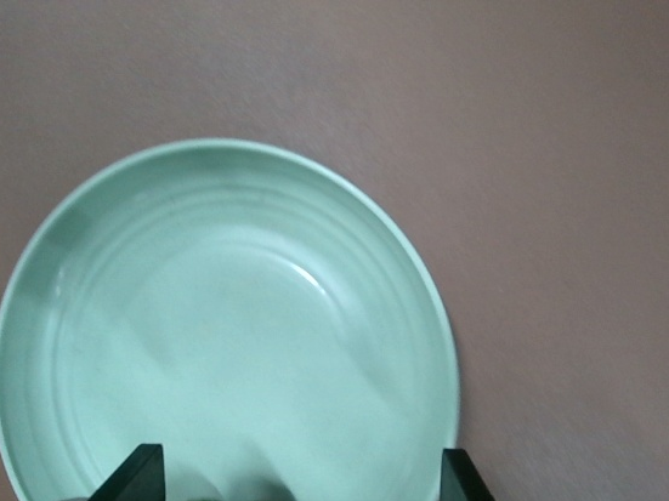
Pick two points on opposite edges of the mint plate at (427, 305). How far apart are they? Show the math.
Physical span ~ 19.7 cm
Edge pixels: (3, 296), (458, 405)
Span in pixels = sqrt((458 - 3)**2 + (405 - 296)**2) = 468 px
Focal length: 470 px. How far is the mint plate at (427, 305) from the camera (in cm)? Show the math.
Distance from the camera = focal length * physical span / span in pixels = 470 * 19.7 / 468 = 19.8 cm
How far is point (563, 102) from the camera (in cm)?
19.1
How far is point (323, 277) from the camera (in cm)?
20.1
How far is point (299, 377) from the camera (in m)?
0.204
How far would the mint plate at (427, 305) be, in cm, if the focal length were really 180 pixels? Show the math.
Distance from the camera = focal length * physical span / span in pixels = 180 * 19.7 / 468 = 7.6 cm
